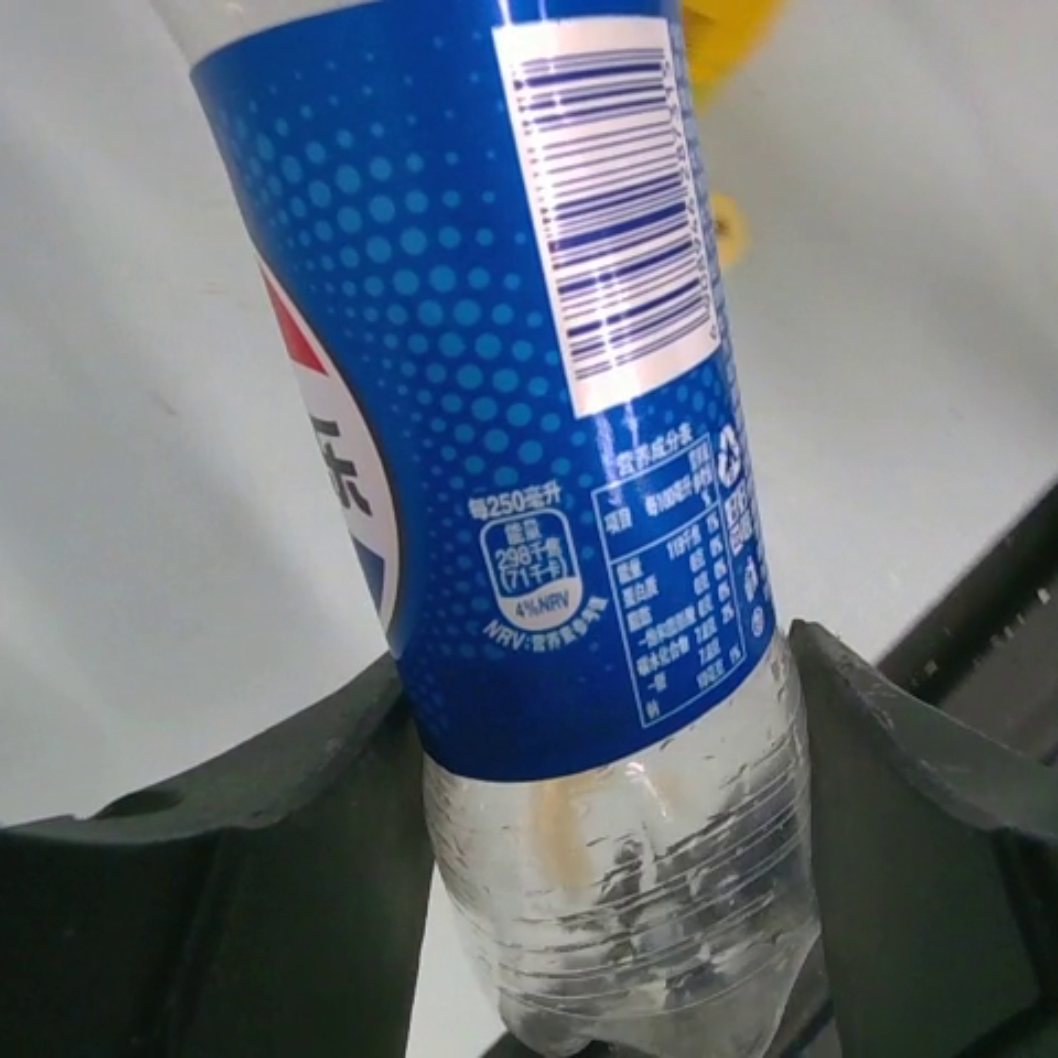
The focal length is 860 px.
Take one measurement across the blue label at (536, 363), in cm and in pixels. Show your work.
Real size ~ 4.8 cm
Edge pixels: (317, 437), (722, 301)
Size in the image = sqrt((722 - 317)**2 + (437 - 301)**2) = 427 px
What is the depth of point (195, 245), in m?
0.27
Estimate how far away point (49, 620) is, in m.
0.26
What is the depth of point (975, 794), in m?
0.07
